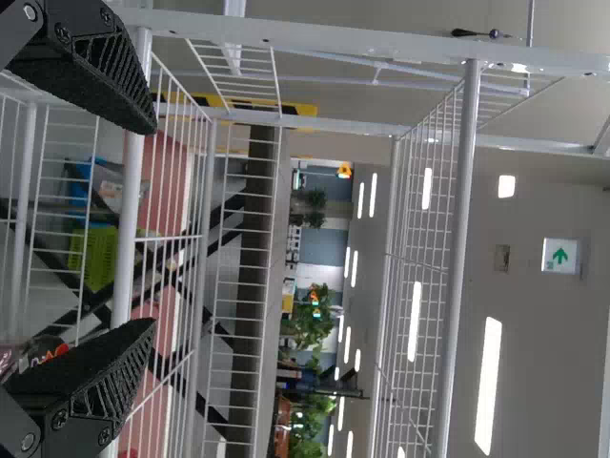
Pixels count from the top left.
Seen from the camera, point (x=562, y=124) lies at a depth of 61 in.
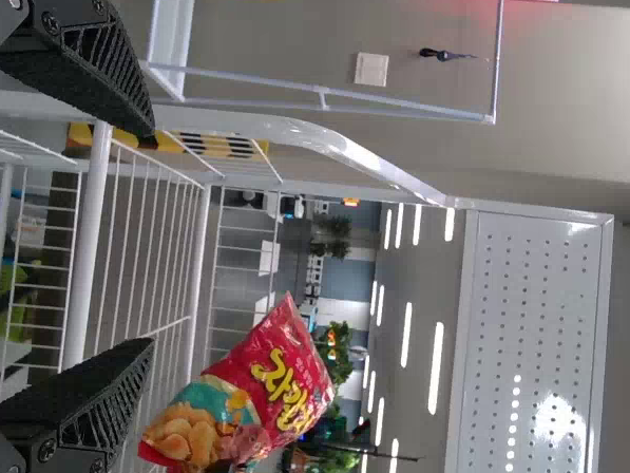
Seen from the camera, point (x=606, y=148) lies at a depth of 59 in.
